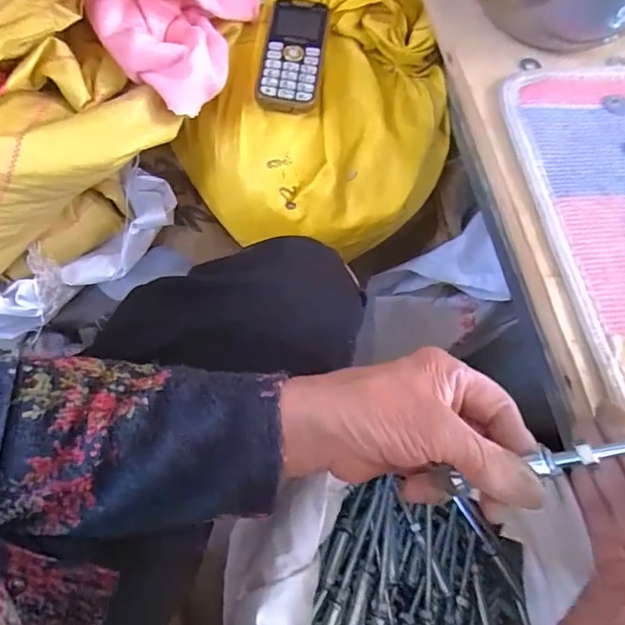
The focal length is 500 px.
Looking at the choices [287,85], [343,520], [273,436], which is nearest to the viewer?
[273,436]

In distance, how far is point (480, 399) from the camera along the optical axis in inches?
11.95

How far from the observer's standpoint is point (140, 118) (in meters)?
0.402

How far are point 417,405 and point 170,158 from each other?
386mm

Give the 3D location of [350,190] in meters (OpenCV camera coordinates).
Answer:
(0.032, -0.117, 0.467)

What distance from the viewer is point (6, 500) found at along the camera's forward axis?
27.9 cm

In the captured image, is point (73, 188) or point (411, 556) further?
point (411, 556)

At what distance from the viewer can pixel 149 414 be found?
281 mm

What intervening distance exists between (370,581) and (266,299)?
0.280 metres

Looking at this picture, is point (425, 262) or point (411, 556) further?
point (425, 262)

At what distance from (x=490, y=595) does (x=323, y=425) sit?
0.348 metres

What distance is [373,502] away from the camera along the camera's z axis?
510 mm

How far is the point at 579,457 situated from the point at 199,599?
557 mm

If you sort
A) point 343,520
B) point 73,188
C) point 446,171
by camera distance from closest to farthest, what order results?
1. point 73,188
2. point 343,520
3. point 446,171

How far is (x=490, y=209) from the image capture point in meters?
0.507

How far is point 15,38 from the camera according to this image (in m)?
0.356

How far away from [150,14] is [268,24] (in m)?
0.125

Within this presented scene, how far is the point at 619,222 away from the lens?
0.376 meters

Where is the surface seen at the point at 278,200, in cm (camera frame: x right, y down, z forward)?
(-3.4, -10.6, 45.9)

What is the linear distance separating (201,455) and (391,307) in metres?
0.392

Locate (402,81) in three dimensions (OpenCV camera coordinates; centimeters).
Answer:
(9.6, -25.4, 53.7)

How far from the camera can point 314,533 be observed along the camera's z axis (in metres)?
0.384

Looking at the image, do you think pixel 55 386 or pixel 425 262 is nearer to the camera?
pixel 55 386
